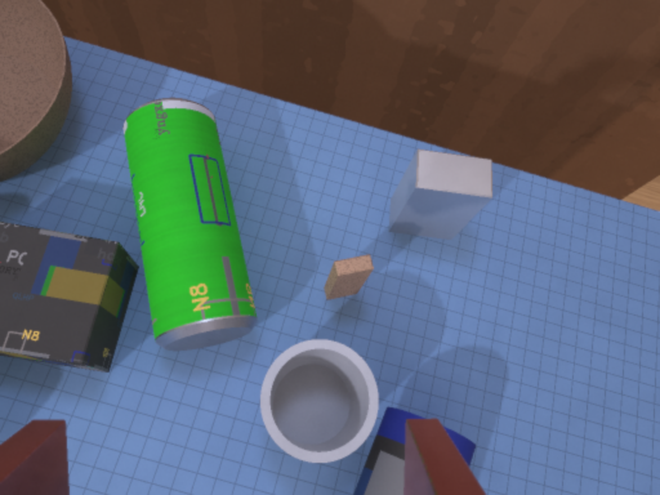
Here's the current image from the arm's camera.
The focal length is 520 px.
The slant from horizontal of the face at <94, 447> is 0°.
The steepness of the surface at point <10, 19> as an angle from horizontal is 65°.
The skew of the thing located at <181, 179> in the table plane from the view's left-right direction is 76°.
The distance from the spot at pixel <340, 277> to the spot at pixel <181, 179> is 0.098 m.
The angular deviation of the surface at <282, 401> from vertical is 90°.
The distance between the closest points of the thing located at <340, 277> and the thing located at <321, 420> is 0.033 m.
